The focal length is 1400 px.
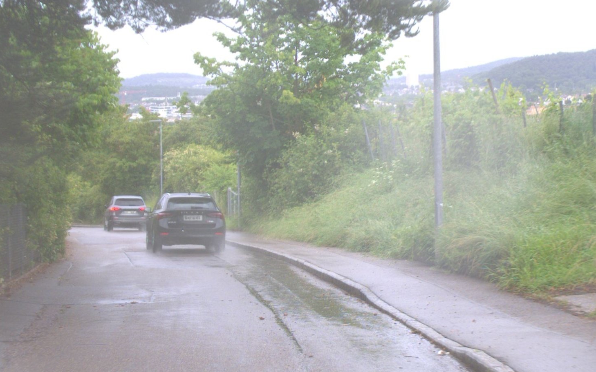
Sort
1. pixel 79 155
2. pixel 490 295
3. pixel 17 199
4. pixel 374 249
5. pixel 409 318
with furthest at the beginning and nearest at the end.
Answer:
1. pixel 374 249
2. pixel 79 155
3. pixel 17 199
4. pixel 490 295
5. pixel 409 318

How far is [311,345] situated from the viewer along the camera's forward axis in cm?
1333

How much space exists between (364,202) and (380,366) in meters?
25.0

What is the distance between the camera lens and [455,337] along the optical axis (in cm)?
1327

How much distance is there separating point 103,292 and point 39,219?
3.97 metres

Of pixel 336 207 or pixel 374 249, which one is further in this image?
pixel 336 207

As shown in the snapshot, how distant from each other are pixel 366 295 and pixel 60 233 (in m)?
8.40

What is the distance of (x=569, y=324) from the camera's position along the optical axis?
1354 centimetres

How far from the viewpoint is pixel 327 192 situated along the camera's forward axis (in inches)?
1656

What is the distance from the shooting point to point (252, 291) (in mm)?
21015

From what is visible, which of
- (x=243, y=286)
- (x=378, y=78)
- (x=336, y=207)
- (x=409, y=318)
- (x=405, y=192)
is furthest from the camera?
(x=378, y=78)

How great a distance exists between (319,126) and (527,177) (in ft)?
65.7

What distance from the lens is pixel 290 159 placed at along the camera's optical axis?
44683 mm

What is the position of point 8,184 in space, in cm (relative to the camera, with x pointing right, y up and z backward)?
(-404, 1, -1950)

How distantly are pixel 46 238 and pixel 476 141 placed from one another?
33.0 ft

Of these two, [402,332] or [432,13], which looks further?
[432,13]

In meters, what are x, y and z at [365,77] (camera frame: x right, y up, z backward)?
(2.17, 3.47, -45.01)

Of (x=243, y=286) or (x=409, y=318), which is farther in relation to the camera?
(x=243, y=286)

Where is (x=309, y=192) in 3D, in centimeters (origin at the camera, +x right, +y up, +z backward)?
(33, -19, -4183)

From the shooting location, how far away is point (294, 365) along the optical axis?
1156 centimetres

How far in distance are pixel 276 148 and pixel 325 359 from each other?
32.4 meters

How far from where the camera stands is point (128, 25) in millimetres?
21921

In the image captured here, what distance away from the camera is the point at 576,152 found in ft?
73.7
